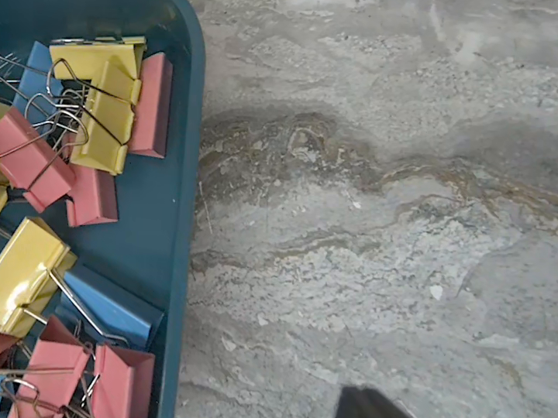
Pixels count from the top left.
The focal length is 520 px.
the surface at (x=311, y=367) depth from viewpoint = 273 mm
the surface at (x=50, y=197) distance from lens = 259 mm
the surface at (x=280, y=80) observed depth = 291 mm
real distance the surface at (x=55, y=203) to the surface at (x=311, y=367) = 152 mm
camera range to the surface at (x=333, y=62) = 292 mm
